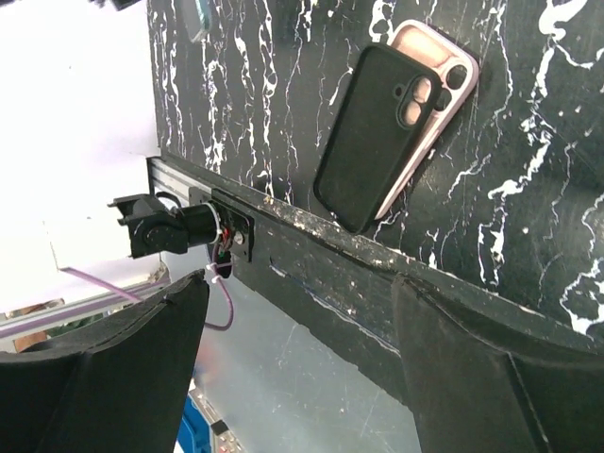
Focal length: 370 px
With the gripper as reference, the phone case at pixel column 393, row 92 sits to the right.
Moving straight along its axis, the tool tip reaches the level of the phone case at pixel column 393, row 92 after 7.1 inches.
